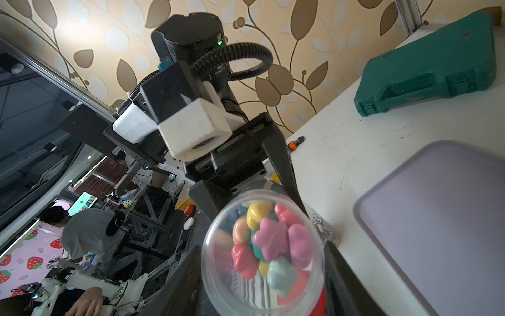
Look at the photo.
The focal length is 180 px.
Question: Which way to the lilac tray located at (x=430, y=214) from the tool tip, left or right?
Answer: My answer: right.

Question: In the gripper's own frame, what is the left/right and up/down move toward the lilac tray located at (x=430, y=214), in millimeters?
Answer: You'd move 283 mm to the right and 124 mm down.

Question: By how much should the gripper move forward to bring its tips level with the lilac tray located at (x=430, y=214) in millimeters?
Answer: About 158 mm along the axis.

